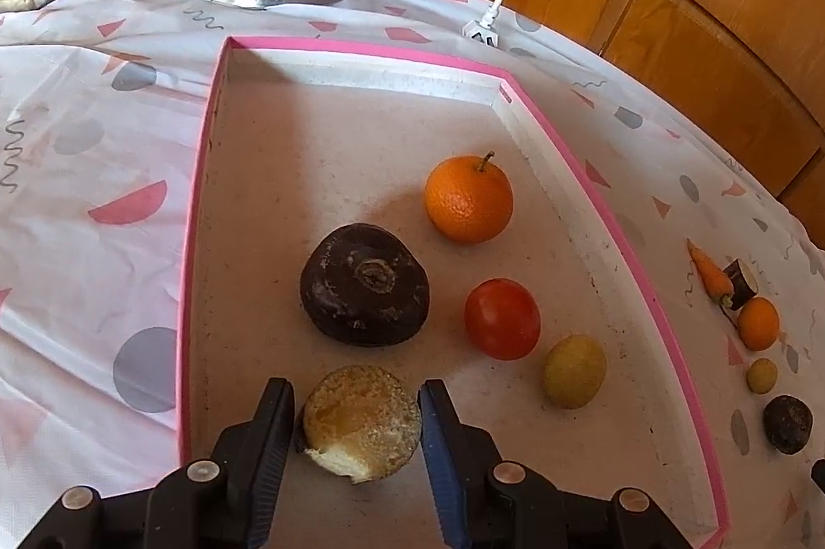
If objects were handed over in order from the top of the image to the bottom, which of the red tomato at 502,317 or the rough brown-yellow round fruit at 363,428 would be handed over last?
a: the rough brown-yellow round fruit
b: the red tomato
a
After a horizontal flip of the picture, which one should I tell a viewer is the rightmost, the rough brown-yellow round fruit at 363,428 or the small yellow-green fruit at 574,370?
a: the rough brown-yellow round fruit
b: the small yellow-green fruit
a
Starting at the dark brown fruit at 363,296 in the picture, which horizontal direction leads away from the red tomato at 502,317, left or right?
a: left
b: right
a
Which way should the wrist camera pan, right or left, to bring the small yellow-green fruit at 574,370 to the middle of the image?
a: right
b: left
a
